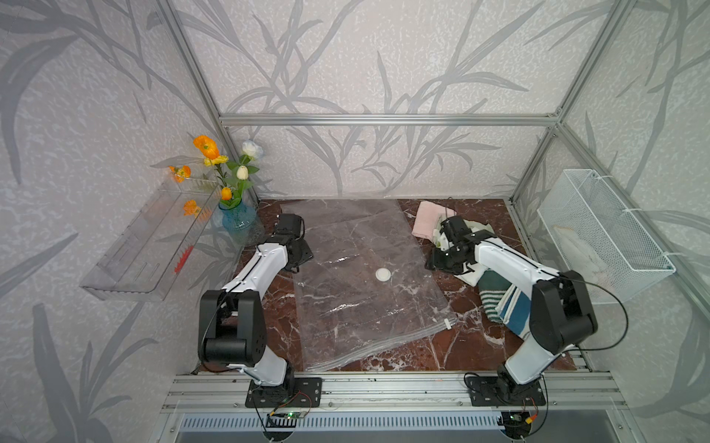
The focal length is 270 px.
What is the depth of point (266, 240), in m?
0.652
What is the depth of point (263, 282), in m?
0.526
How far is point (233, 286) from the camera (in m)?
0.481
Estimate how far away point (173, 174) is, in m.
0.766
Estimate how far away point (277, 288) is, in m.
0.954
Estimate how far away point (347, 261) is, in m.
1.017
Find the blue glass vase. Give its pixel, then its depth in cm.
(242, 222), 98.9 cm
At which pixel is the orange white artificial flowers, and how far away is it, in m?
(232, 176), 0.929 m
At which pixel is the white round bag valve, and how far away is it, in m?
(383, 274), 0.973 m
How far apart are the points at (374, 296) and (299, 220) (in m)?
0.374
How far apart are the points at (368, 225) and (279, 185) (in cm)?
44.8
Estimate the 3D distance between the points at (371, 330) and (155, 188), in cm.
72.4
